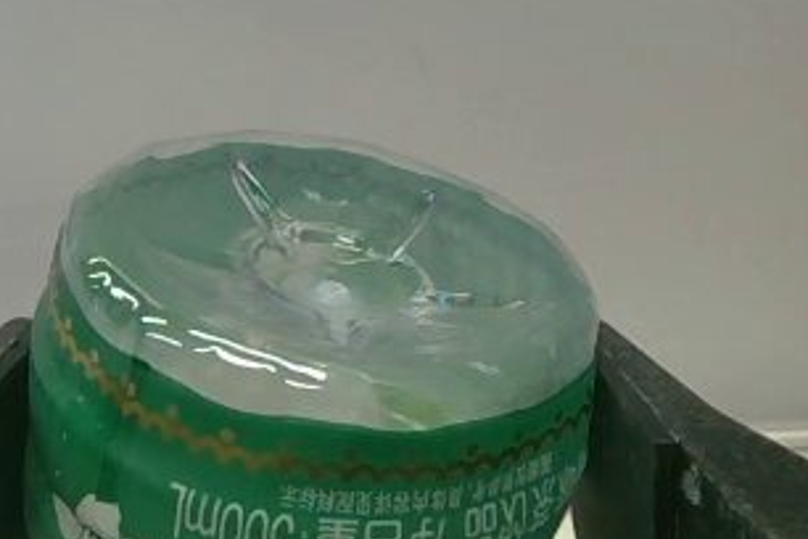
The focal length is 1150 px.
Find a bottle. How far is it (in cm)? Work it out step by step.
Pixel: (315, 326)
Endpoints: (26, 474), (564, 506)
Apparent span = sqrt((564 - 26)**2 + (506 - 474)**2) = 539 px
Real span ~ 5.6 cm
Distance = focal length * real span / apparent span = 1150 * 5.6 / 539 = 11.9 cm
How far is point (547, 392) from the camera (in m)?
0.116
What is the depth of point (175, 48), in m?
0.623
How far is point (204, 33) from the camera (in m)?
0.610
